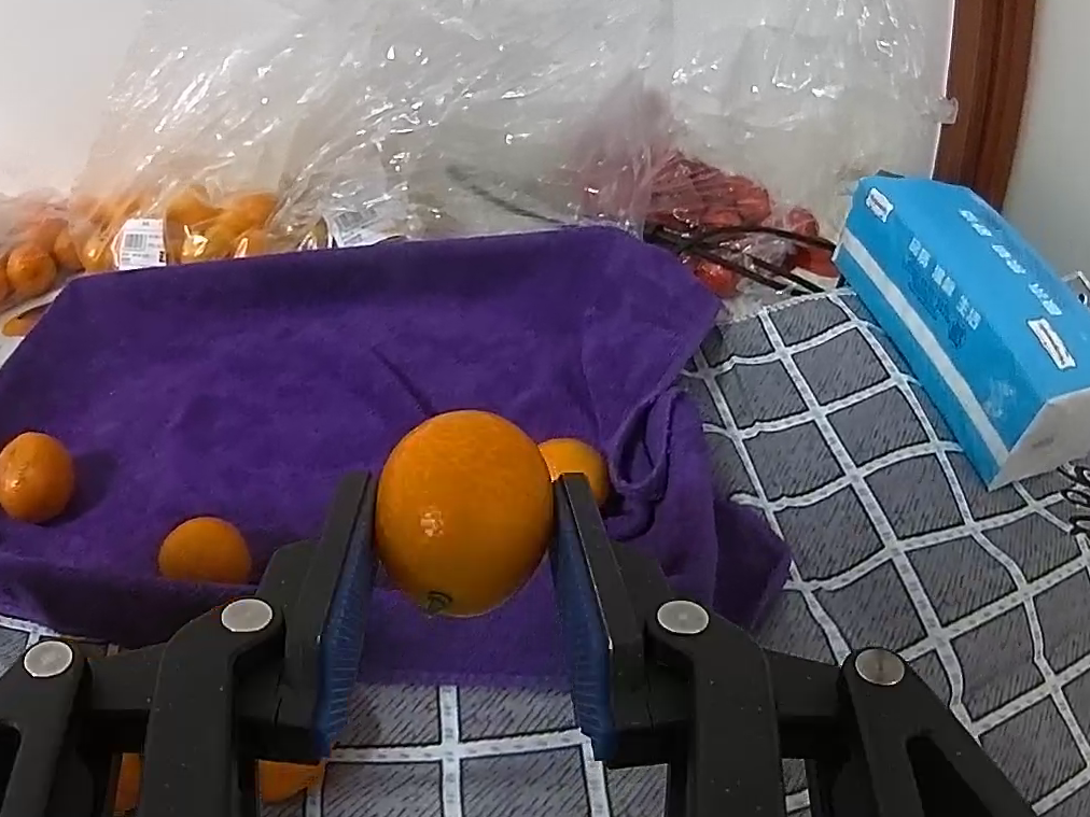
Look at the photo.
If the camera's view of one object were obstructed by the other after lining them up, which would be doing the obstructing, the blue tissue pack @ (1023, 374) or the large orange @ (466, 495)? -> The large orange.
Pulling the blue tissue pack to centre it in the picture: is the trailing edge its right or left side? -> Right.
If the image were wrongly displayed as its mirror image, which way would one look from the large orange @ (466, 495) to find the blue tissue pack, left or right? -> Left.
